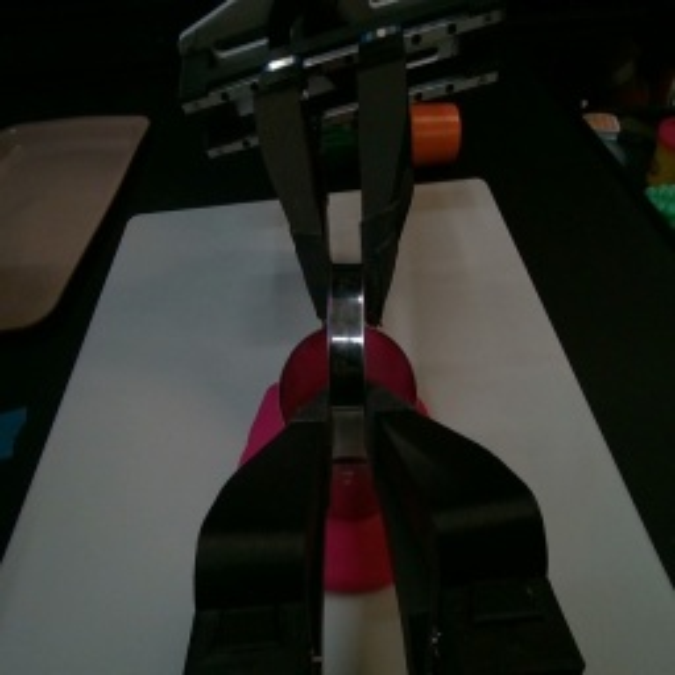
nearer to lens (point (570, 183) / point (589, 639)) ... point (589, 639)
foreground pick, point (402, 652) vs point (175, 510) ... point (402, 652)
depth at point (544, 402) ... 7 inches
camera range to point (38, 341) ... 9 inches
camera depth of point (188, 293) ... 10 inches
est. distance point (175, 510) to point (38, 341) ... 5 inches
